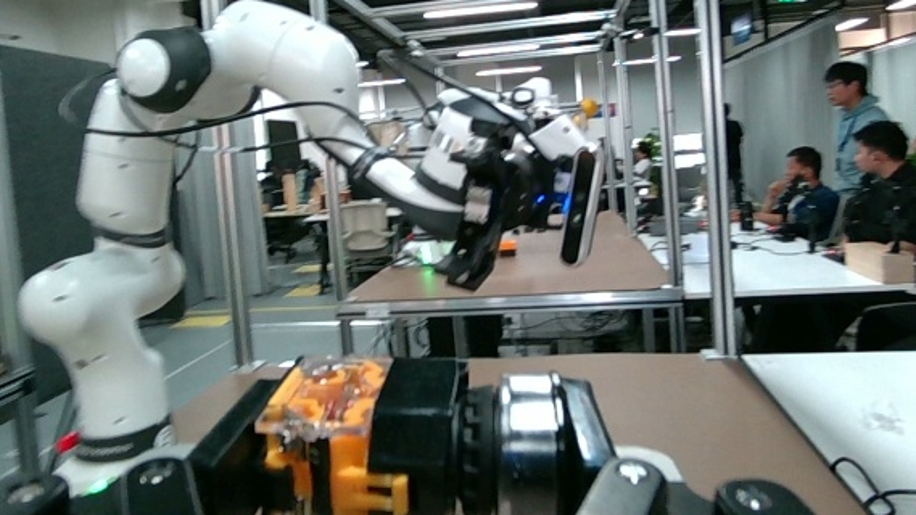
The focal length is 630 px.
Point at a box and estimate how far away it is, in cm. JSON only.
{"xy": [868, 259], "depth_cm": 202.6}
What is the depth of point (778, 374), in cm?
127.2
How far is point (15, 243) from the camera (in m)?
1.594
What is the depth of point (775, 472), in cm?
90.0
